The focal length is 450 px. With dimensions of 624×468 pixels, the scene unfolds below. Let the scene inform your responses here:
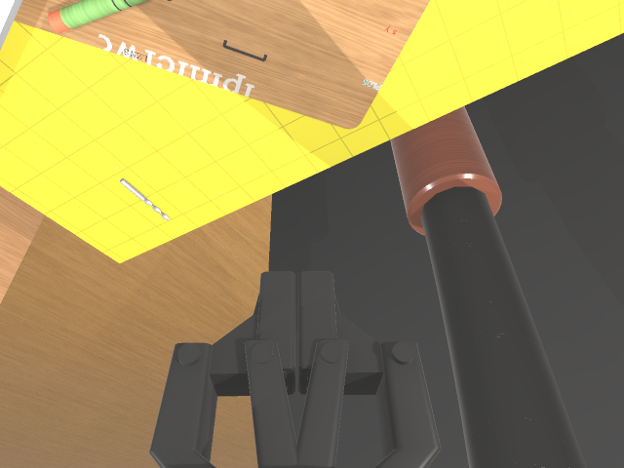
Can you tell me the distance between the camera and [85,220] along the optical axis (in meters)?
0.465

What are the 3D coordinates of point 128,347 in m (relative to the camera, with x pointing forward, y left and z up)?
(2.199, 0.895, -0.553)

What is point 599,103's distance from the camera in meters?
0.677

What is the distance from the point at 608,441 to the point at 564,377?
71 mm

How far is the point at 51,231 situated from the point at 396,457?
1.728m

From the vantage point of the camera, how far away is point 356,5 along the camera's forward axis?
30.9cm

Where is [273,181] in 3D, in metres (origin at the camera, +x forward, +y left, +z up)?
(0.431, 0.037, 0.050)

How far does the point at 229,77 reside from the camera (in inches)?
13.66

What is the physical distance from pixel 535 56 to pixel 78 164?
393mm

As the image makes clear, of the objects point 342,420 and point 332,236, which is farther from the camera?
point 332,236

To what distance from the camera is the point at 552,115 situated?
2.328 feet

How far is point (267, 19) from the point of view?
314 millimetres

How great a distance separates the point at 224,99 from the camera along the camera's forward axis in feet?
1.190

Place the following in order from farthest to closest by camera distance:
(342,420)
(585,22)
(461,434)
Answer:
(342,420)
(461,434)
(585,22)

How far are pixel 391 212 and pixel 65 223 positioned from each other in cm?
49.4

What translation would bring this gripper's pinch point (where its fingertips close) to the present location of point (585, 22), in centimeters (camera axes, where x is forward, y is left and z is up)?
(20.7, -19.9, 16.5)

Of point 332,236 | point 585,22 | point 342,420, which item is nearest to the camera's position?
point 585,22

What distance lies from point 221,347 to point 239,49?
0.284 meters

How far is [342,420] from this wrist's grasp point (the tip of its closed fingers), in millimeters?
542

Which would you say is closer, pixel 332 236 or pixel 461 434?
pixel 461 434

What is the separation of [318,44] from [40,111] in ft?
0.760

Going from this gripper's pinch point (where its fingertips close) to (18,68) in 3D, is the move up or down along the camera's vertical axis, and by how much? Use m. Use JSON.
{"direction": "up", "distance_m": 0.138}

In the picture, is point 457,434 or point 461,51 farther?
point 457,434

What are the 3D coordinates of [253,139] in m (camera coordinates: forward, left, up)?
(0.393, 0.050, 0.082)

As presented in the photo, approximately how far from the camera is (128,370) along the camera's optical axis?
7.866ft

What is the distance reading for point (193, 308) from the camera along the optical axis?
1946mm
